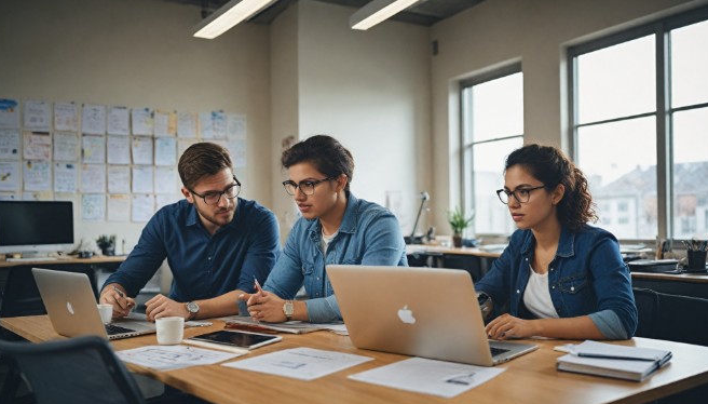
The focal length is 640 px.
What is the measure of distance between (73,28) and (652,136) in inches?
181

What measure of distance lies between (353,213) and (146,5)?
4173 millimetres

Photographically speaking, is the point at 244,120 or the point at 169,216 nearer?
the point at 169,216

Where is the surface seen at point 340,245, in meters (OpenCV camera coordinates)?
(-0.05, 0.15, 2.18)

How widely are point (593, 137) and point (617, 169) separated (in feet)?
1.10

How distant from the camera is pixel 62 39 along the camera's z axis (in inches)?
206

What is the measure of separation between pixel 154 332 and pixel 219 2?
14.8ft

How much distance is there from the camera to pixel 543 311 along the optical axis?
1.90 m

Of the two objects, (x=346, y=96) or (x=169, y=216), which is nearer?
(x=169, y=216)

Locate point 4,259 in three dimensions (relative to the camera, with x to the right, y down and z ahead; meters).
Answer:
(-2.52, 0.42, 4.65)

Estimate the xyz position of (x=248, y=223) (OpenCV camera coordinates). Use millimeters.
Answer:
(-405, 81, 2481)

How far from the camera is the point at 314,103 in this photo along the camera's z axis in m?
5.76

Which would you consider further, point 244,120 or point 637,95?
point 244,120

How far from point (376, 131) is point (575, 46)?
6.31 feet

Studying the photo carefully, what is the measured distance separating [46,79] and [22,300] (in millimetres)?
2161

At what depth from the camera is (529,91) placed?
5.43 m

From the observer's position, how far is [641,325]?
6.16 feet

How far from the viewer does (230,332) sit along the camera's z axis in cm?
173

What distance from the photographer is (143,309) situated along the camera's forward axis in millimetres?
4965

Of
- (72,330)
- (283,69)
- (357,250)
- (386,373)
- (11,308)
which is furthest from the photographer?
(283,69)

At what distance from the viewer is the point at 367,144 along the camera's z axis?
6.07m

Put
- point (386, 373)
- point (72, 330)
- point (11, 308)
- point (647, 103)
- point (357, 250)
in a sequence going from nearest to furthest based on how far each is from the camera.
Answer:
point (386, 373) < point (72, 330) < point (357, 250) < point (11, 308) < point (647, 103)

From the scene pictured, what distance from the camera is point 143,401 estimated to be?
3.58 feet
